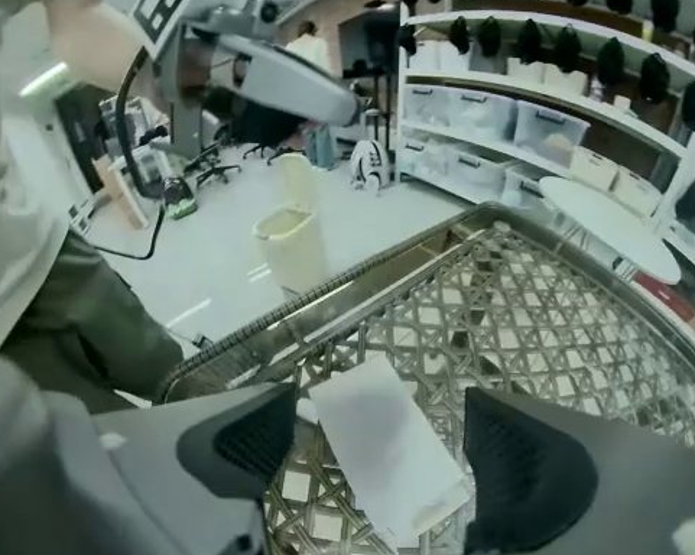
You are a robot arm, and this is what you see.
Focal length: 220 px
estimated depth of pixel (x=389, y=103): 78.7 in.
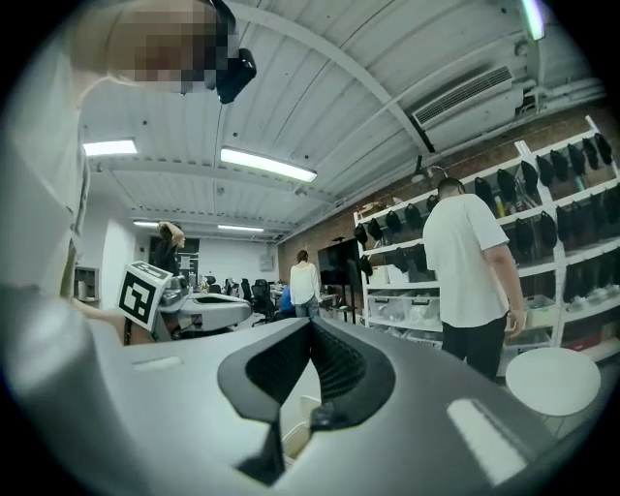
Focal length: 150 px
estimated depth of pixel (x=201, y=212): 130.4 in.
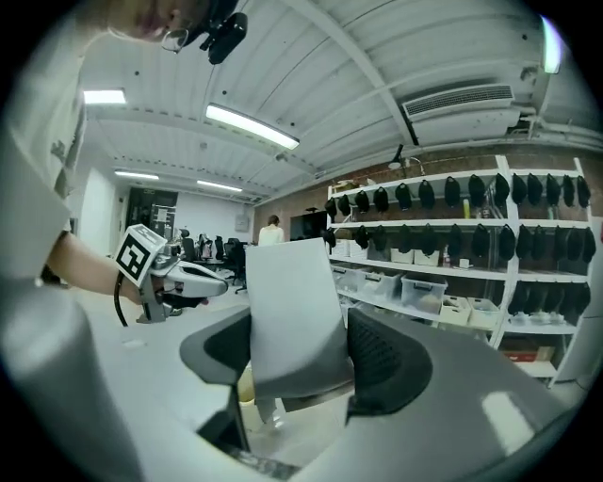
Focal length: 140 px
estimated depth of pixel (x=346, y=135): 74.3 in.
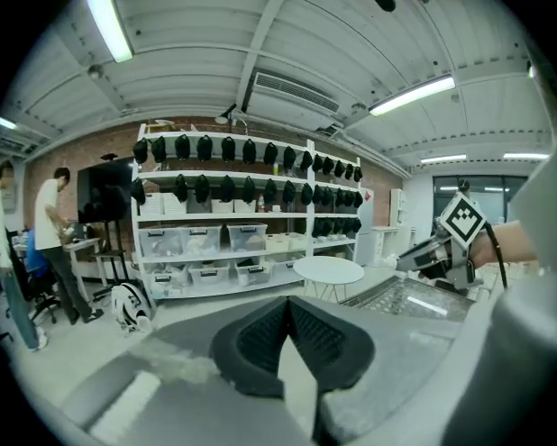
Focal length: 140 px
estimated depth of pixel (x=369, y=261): 93.4 in.
